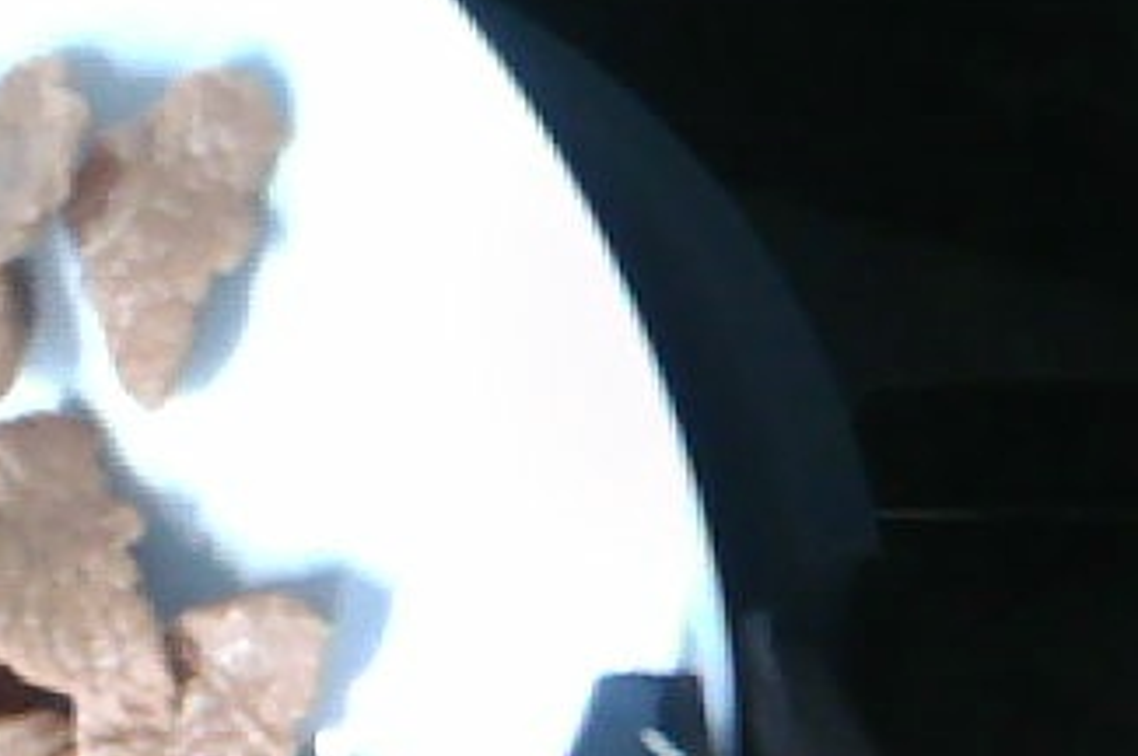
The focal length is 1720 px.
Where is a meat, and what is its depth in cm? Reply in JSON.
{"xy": [162, 211], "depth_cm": 13.6}
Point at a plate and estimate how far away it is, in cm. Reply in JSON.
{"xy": [421, 435], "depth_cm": 13.2}
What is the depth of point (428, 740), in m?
0.133
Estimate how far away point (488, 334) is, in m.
0.127
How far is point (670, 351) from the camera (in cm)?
14.5
